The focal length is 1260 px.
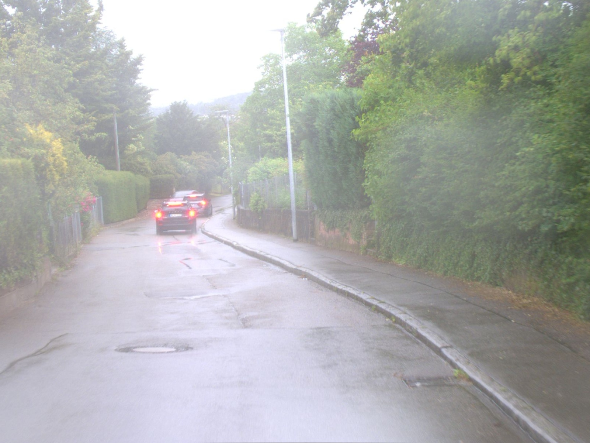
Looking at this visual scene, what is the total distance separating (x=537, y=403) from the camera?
8639 mm

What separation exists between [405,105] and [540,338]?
11.6 meters

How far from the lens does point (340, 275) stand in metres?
22.1

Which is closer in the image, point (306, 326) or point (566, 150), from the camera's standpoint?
point (566, 150)

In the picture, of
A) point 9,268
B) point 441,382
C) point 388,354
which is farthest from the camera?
point 9,268

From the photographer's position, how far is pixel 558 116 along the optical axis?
12.9 m

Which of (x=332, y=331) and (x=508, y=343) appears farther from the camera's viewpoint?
(x=332, y=331)

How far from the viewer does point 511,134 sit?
1529cm

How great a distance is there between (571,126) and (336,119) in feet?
54.4

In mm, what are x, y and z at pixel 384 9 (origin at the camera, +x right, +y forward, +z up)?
(1041, 14760, 2466)

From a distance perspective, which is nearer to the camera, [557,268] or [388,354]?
[388,354]

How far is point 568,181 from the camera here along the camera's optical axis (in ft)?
37.8

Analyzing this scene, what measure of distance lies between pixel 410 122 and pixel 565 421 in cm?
1260

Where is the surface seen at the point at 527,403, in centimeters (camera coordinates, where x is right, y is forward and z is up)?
(161, 871, -124)

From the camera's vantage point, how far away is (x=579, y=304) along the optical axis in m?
13.3

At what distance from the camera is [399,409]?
9.03 m

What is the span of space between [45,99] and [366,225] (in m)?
8.67

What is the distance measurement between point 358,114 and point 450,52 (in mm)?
11570

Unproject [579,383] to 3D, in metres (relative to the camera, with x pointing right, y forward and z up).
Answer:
(2.15, 9.52, -1.21)

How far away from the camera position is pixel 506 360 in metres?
10.9

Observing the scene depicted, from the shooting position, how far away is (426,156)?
64.0 feet

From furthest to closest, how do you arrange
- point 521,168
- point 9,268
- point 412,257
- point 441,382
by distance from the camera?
point 412,257 → point 9,268 → point 521,168 → point 441,382

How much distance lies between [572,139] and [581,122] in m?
0.24
